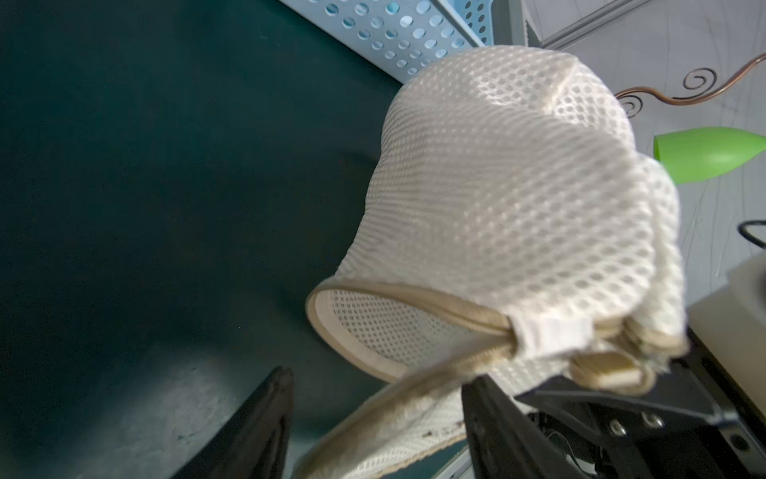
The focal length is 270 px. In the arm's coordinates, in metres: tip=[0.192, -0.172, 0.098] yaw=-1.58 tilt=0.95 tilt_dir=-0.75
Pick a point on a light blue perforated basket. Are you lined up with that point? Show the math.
Light blue perforated basket: at (402, 34)
Going straight down, the gripper lands at: (378, 384)
Gap right in the picture ≈ 0.064 m
Gap up in the picture ≈ 0.207 m
Picture right, in the arm's axes = (cos(yaw), sin(yaw)) = (cos(-1.58), sin(-1.58)) = (-0.009, -1.000)
Picture up, in the arm's axes = (-sin(yaw), cos(yaw)) = (1.000, -0.009)
Move = gap right × picture right + gap up × picture up = 0.064 × (-0.009, -1.000) + 0.207 × (1.000, -0.009) = (0.206, -0.066) m
New position = tip + move = (0.192, -0.172) + (0.206, -0.066) = (0.398, -0.238) m
Length of the move = √(0.206² + (-0.066)²) = 0.216 m
Lined up (within 0.02 m)? 0.216 ≥ 0.02, so no
